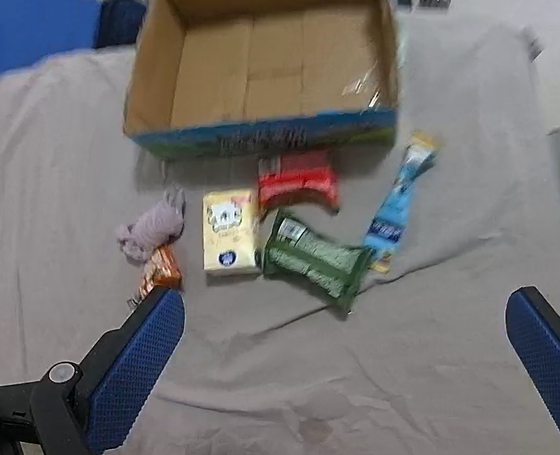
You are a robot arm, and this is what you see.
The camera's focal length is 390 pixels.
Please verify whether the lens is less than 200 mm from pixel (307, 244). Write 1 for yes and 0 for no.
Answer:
0
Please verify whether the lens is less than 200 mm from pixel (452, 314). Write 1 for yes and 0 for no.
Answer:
0
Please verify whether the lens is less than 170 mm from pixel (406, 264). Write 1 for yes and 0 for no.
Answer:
0
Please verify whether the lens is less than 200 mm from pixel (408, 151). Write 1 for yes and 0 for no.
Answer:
0
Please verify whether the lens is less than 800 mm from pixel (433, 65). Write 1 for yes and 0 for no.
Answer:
1
